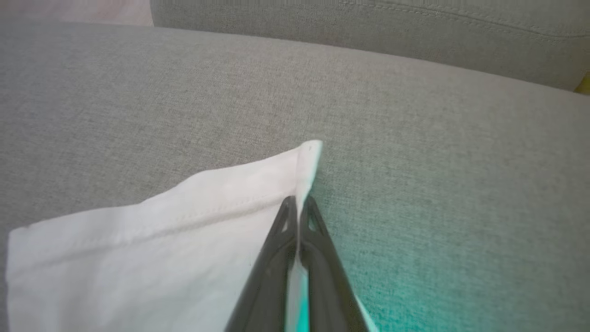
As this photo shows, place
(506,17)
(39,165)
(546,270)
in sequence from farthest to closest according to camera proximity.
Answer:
(506,17) → (39,165) → (546,270)

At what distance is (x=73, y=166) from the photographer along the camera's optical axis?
0.109 meters

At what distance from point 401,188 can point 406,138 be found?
1.17 inches

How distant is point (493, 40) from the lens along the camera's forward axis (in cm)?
21.7

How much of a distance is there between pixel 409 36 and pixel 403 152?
0.641 ft

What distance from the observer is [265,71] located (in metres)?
0.141

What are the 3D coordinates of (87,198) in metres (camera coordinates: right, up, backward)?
(-0.095, -0.006, -0.101)

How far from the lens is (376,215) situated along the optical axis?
0.097m

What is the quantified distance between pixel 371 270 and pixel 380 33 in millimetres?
251

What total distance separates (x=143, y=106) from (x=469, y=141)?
0.177m

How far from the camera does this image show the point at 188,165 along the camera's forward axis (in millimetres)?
108

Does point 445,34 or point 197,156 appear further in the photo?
point 445,34

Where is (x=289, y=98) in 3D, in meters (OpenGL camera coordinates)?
(-0.003, 0.049, -0.129)

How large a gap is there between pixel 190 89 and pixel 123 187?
6.7 cm

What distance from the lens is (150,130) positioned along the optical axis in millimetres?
118

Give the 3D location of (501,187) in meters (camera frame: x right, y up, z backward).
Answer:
(0.096, -0.002, -0.103)

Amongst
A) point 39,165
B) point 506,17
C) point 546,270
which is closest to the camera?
point 546,270

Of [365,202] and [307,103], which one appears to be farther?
[307,103]

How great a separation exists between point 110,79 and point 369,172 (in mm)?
164

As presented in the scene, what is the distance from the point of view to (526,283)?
0.086 meters

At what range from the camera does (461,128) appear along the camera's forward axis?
0.119 metres

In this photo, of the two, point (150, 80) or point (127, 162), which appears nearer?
point (127, 162)

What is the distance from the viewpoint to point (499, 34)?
8.39 inches
